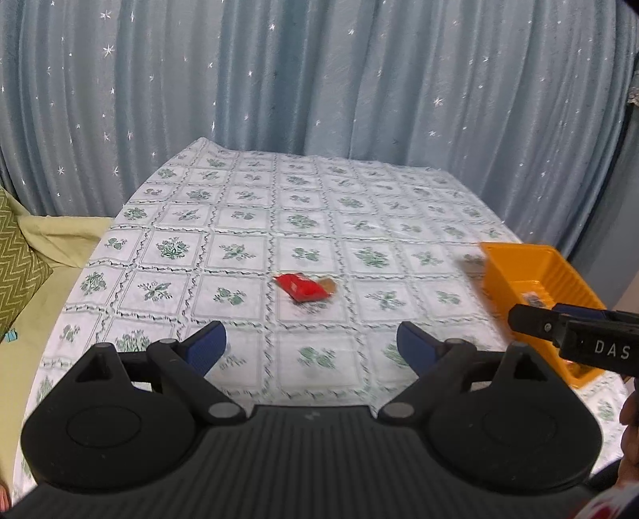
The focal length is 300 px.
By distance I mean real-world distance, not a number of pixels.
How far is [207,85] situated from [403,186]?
1.907ft

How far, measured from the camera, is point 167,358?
0.081 m

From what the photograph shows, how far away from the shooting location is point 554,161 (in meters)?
0.933

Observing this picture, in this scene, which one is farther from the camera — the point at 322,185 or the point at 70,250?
the point at 70,250

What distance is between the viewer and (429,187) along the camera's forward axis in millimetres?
718

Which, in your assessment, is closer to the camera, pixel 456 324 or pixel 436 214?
pixel 456 324

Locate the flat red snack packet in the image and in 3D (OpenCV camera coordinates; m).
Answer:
(304, 287), at (-0.008, 0.040, 0.351)

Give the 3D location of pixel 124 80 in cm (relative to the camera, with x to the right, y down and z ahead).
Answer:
(-52.6, -48.4, 61.7)

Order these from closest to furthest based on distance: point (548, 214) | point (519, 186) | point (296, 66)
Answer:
point (296, 66), point (519, 186), point (548, 214)

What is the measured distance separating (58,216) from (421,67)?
135.3cm

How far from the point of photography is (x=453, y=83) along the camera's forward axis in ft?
2.300

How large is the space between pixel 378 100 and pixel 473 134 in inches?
15.36

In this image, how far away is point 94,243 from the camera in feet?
2.536

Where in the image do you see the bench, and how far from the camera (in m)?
(248, 223), 0.478 m

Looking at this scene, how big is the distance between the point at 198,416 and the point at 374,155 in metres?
0.910

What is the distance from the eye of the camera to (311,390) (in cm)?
27.1

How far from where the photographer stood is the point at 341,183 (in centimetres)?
65.6

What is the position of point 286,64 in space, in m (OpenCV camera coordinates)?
(-0.069, -0.524, 0.715)

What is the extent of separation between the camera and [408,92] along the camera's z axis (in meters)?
0.766
